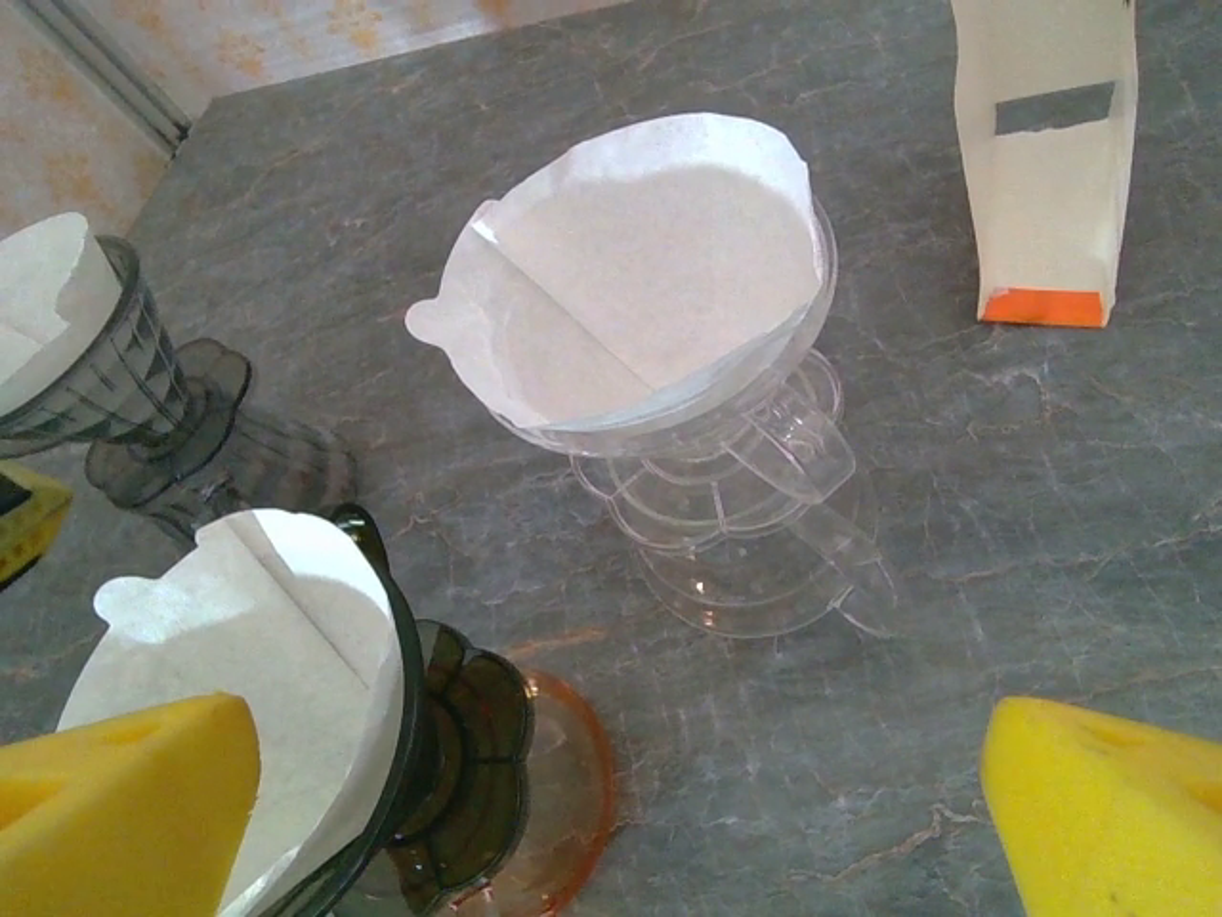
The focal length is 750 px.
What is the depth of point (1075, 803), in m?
0.08
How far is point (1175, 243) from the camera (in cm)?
34.4
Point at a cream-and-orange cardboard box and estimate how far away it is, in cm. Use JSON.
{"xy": [1045, 81], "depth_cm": 37.1}
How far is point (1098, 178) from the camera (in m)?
0.37
